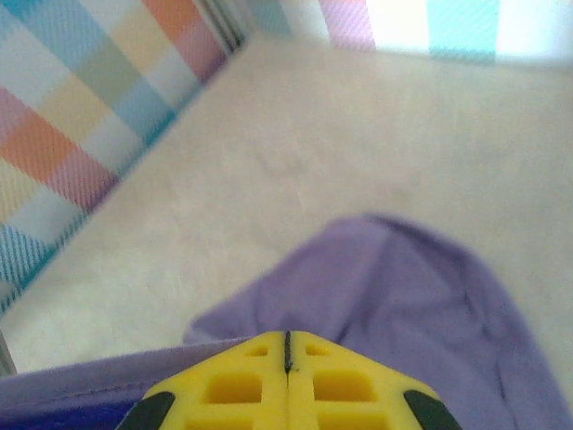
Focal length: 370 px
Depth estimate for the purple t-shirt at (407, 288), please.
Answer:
about 0.35 m
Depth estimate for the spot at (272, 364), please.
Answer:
about 0.07 m
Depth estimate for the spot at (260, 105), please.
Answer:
about 0.60 m
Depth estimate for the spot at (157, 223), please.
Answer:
about 0.56 m
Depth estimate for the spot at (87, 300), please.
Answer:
about 0.53 m
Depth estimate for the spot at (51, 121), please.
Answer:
about 0.59 m
